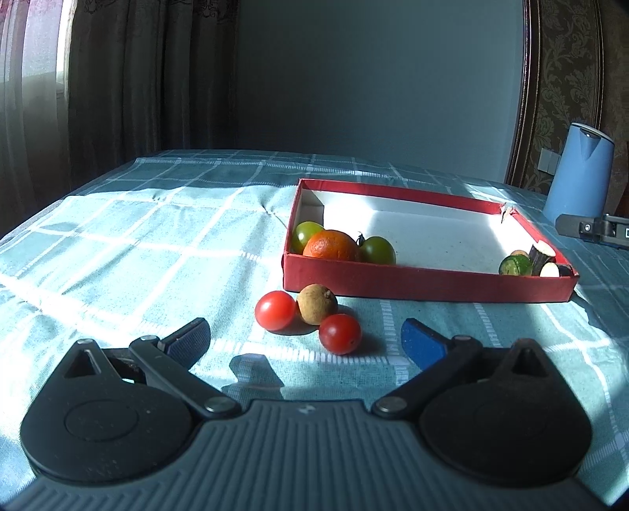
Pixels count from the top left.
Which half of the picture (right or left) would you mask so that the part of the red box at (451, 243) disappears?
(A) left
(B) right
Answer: B
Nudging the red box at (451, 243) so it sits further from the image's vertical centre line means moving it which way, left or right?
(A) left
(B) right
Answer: B
